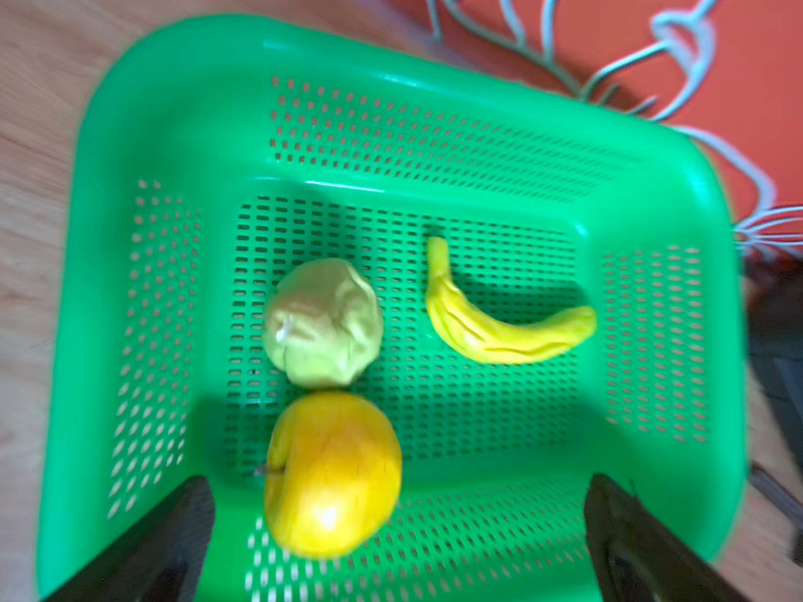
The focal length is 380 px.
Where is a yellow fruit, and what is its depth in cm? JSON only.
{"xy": [332, 475], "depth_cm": 18.0}
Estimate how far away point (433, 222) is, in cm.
28.9
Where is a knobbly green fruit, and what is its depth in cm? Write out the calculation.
Location: (323, 324)
Edge pixels: (279, 369), (367, 281)
Apparent size = √((367 - 279)² + (369 - 281)²) = 124 px
Physical size ≈ 6.5 cm
Depth = focal length · physical size / apparent size = 380 · 6.5 / 124 = 19.9 cm
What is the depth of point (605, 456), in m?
0.302
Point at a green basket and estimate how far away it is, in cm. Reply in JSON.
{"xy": [94, 190], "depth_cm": 14.1}
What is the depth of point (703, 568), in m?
0.066
